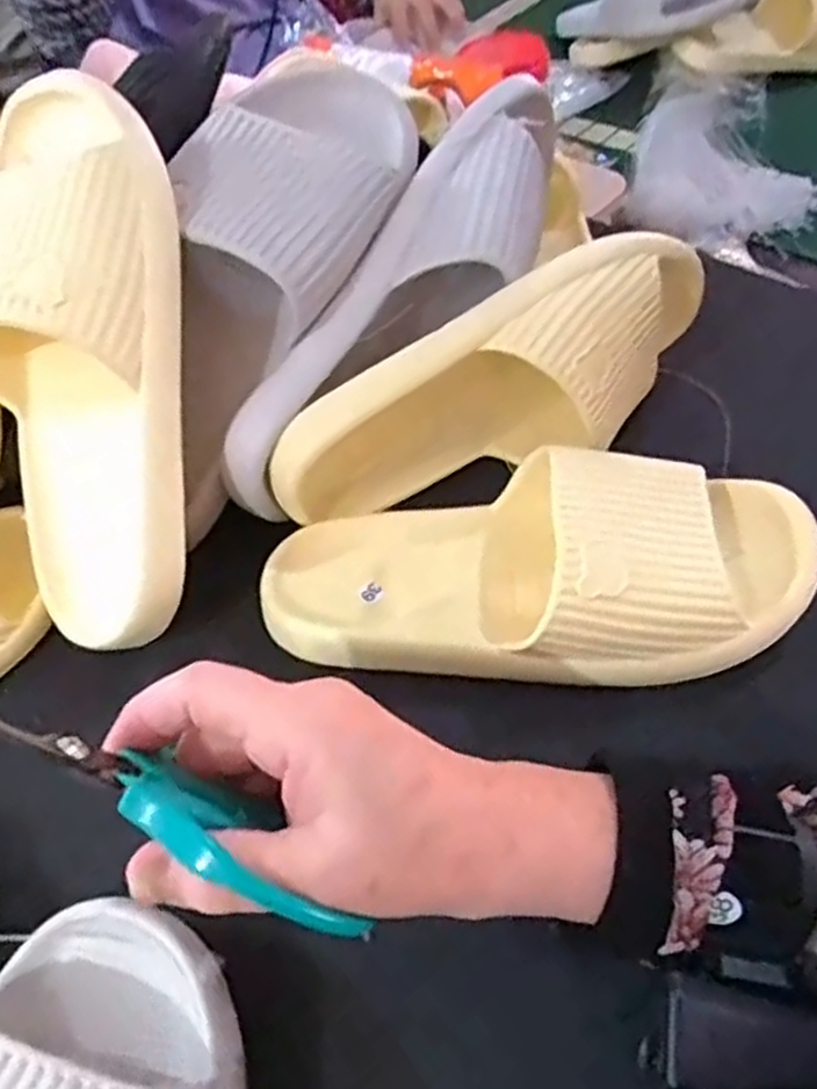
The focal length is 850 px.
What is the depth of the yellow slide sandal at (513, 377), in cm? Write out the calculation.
Endpoints: (281, 510), (703, 272)
True size ~ 24.5 cm
Size in pixels = sqrt((703 - 281)**2 + (510 - 272)**2) = 484 px
Depth = focal length * true size / size in pixels = 850 * 24.5 / 484 = 43.0 cm
